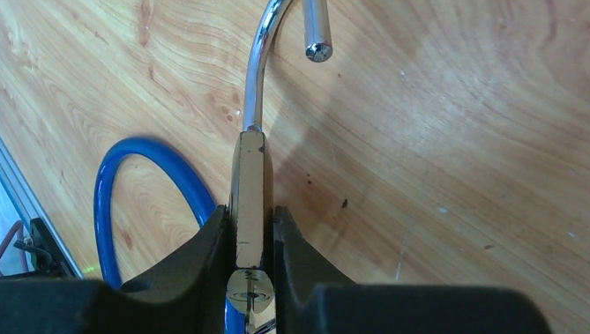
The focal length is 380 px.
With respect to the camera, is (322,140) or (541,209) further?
(322,140)

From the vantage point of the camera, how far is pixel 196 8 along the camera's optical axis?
0.193m

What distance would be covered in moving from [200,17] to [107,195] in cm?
17.8

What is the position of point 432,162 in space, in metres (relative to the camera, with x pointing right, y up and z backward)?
(0.047, 0.002, -0.133)

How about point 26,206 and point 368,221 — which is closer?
point 368,221

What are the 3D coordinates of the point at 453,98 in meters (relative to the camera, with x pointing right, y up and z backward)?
(0.050, 0.022, -0.124)

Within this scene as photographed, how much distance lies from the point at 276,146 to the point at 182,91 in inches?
2.95

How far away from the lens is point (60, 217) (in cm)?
39.4

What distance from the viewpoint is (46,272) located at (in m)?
0.400

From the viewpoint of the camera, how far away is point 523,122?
11.4cm

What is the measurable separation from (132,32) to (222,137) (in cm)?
10.4

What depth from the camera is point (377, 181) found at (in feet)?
0.483

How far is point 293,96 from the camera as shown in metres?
0.165

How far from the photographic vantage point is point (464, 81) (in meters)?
0.121

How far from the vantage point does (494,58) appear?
0.115 m

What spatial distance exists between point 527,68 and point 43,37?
382 millimetres

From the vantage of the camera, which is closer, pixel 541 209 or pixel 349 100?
pixel 541 209

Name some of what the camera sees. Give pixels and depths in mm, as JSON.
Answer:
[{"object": "brass padlock", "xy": [251, 186], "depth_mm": 126}]
